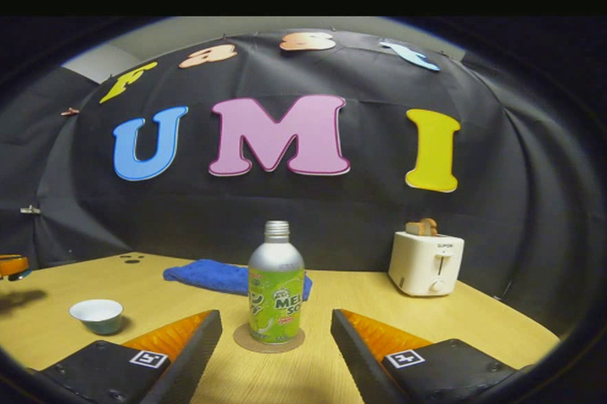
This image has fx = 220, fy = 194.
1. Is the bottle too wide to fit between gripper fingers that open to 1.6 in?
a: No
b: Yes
b: Yes
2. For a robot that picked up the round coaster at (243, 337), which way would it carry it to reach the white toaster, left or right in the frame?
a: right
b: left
a: right
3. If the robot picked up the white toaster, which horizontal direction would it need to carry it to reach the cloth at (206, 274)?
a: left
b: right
a: left
